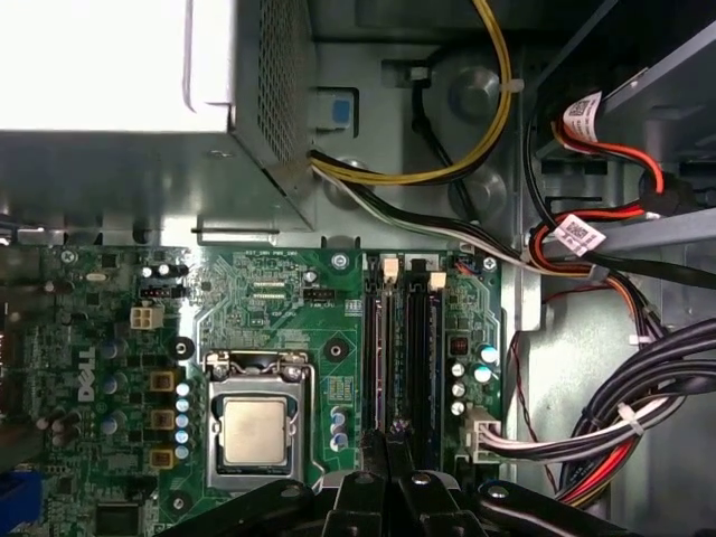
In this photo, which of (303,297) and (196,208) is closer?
(196,208)

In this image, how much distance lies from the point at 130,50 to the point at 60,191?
0.250ft

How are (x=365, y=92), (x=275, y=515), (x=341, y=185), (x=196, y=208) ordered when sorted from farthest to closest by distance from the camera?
(x=365, y=92) → (x=341, y=185) → (x=196, y=208) → (x=275, y=515)

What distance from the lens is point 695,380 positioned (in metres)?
0.154

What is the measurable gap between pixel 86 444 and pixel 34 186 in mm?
147

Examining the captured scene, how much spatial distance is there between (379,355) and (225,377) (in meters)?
0.074

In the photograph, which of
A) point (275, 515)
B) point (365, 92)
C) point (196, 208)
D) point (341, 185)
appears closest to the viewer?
point (275, 515)

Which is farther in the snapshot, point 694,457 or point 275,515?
point 694,457

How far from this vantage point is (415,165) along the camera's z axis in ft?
0.744

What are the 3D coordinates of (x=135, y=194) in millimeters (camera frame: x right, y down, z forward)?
(-67, -24, 132)

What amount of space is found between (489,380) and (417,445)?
0.045m

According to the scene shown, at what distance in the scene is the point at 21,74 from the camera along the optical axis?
0.074 metres

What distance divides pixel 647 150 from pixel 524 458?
14.8cm

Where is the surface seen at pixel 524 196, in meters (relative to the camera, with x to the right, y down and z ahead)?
(0.084, -0.039, 0.223)

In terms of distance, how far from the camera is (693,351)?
0.153 meters

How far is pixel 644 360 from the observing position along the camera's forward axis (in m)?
0.162

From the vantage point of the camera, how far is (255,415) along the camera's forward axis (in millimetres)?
208

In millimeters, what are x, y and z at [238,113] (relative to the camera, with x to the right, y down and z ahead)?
(-21, -28, 78)

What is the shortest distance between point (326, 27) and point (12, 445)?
0.808 ft

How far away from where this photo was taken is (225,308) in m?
0.215

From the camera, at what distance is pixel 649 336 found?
0.570 feet

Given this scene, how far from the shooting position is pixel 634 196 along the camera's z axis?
0.222 m
